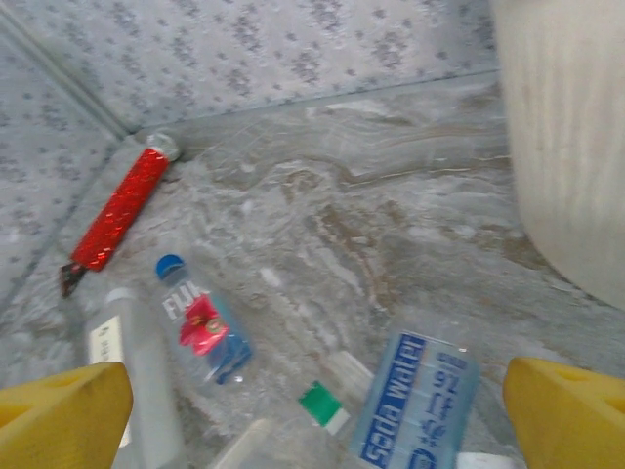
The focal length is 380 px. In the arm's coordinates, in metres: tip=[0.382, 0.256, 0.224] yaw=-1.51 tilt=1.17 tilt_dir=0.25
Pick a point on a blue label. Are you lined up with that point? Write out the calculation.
Blue label: at (378, 447)
Spot straight below the gripper: (434, 463)
Error right in the image ≈ -0.028 m
Error up in the image ≈ 0.010 m
Image right, in the arm's axes = (cos(yaw), sin(yaw)) = (cos(-1.51), sin(-1.51)) = (0.061, -0.998)
Image up, in the arm's axes = (-sin(yaw), cos(yaw)) = (0.998, 0.061)
Move = error right · image right + error up · image up = -0.028 · (0.061, -0.998) + 0.010 · (0.998, 0.061) = (0.008, 0.029) m
Target = tip + move = (0.382, 0.256) + (0.008, 0.029) = (0.390, 0.285) m
Distance to move = √(0.008² + 0.029²) = 0.030 m
Lined up (within 0.02 m)? 0.030 ≥ 0.02, so no
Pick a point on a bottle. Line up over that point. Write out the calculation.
Bottle: at (211, 347)
Spot straight below the gripper: (434, 463)
Error right in the image ≈ -0.158 m
Error up in the image ≈ 0.092 m
Image right, in the arm's axes = (cos(yaw), sin(yaw)) = (cos(-1.51), sin(-1.51)) = (0.061, -0.998)
Image up, in the arm's axes = (-sin(yaw), cos(yaw)) = (0.998, 0.061)
Move = error right · image right + error up · image up = -0.158 · (0.061, -0.998) + 0.092 · (0.998, 0.061) = (0.082, 0.163) m
Target = tip + move = (0.382, 0.256) + (0.082, 0.163) = (0.464, 0.419) m
Distance to move = √(0.082² + 0.163²) = 0.182 m
Lined up before moving (within 0.02 m)? 0.182 ≥ 0.02, so no
